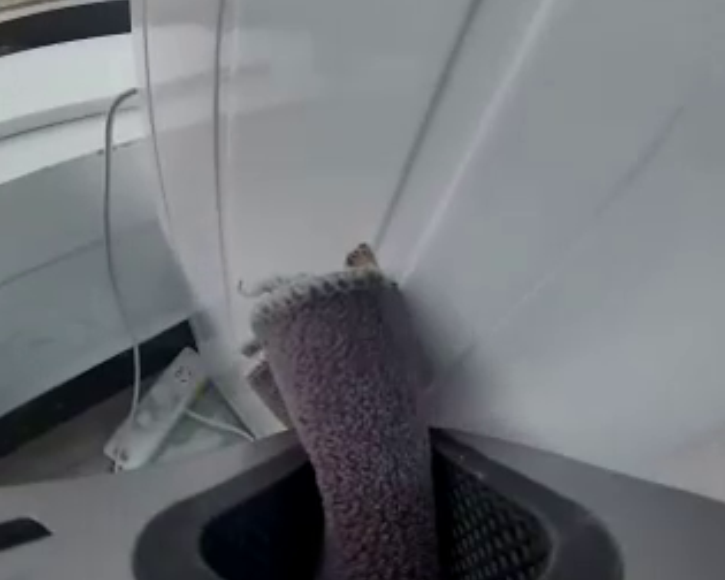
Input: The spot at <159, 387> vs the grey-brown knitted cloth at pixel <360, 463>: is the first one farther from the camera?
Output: Yes
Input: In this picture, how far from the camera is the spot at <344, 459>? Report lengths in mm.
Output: About 77 mm
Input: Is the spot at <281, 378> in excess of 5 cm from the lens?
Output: Yes
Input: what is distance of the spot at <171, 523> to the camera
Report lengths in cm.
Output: About 5.7 cm
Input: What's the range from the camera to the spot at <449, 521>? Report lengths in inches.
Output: About 3.3 in
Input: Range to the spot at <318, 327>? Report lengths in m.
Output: About 0.077 m
